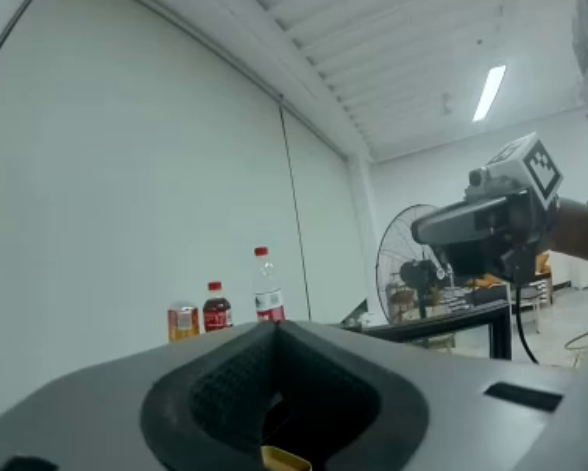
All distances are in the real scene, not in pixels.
The distance of pixel (x=155, y=323) from pixel (x=191, y=84) is about 43.1 in.
Pixel (x=390, y=5) is at a depth of 46.4 in.
Between pixel (x=325, y=240) and pixel (x=470, y=130), the lens is nearest to pixel (x=325, y=240).
The Euclidean distance from pixel (x=325, y=240) to pixel (x=318, y=14) measures 70.5 in.
